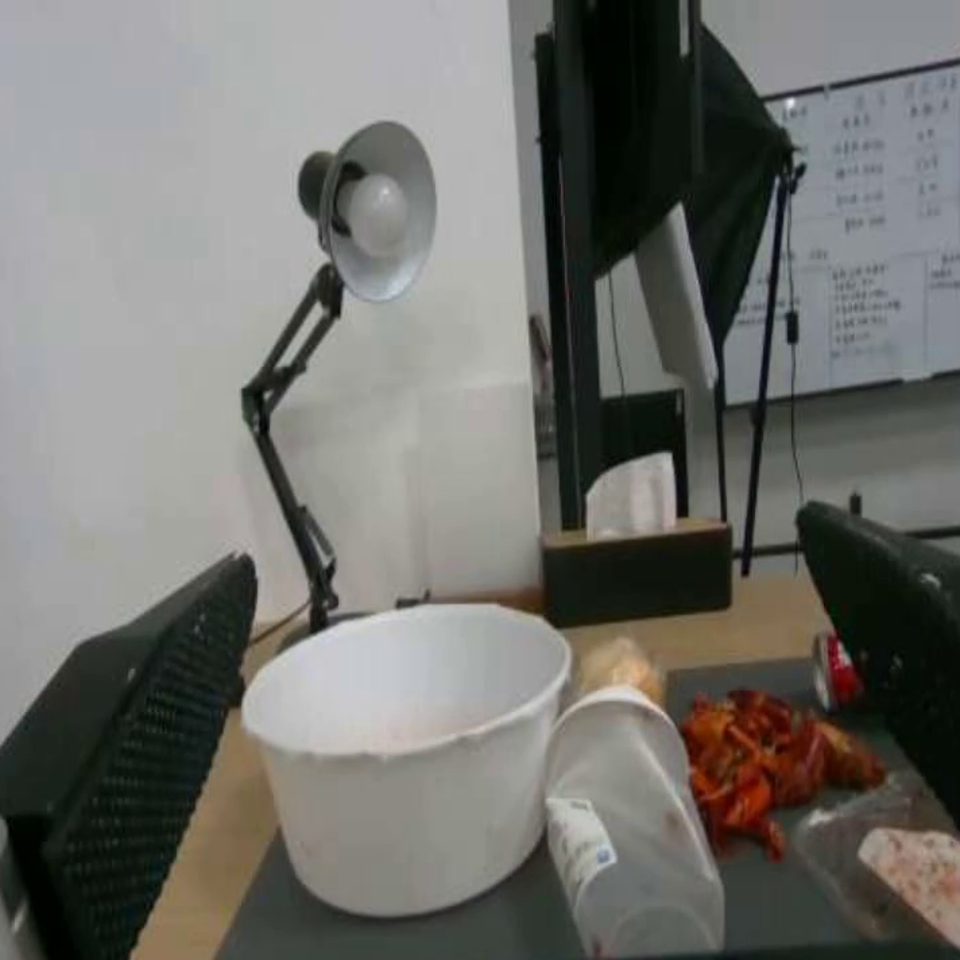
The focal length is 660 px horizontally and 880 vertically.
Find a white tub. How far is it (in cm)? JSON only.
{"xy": [402, 723], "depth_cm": 54.7}
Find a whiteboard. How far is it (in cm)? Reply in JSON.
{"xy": [955, 200], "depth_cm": 246.8}
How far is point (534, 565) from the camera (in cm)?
86.2
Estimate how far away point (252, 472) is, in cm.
91.0
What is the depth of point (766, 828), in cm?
40.6
